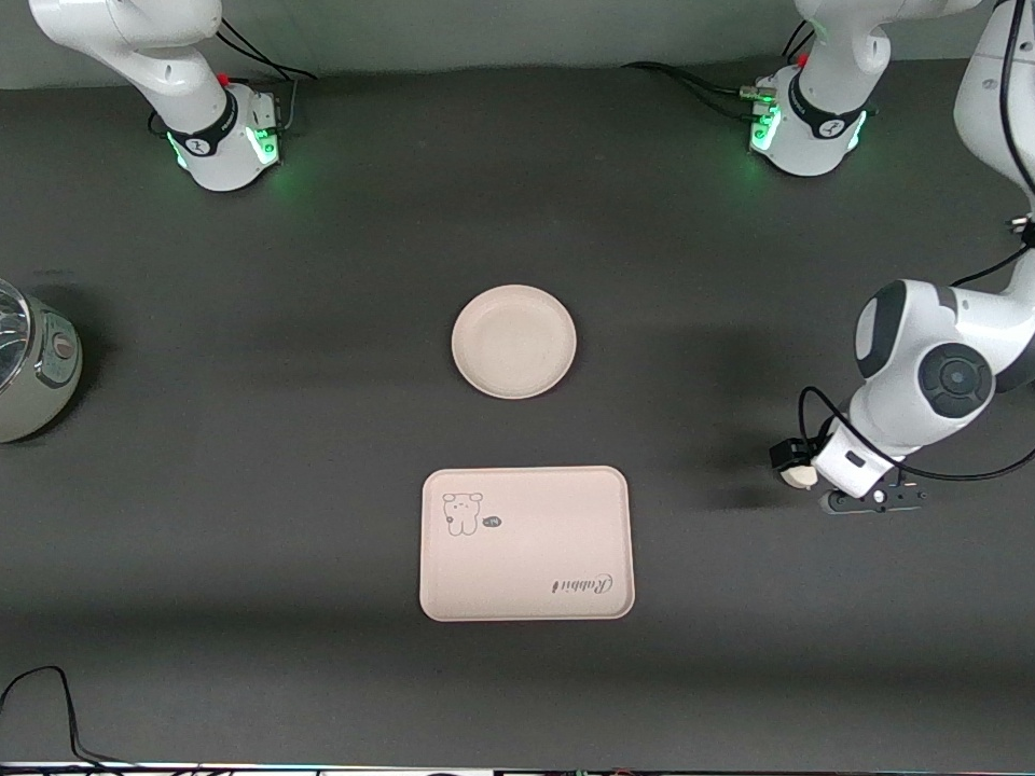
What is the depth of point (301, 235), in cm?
123.0
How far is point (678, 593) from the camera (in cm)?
99.4
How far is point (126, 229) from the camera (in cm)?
125.4
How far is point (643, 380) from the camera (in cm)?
110.8
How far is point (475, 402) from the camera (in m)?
1.109
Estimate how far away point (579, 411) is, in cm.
109.6
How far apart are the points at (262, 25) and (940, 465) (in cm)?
133.6
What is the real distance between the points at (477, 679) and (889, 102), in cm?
122.0
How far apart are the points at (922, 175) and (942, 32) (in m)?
0.284
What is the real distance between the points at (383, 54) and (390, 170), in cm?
24.9
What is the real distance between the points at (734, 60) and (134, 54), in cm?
102.6
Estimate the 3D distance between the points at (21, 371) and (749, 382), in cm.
109.2
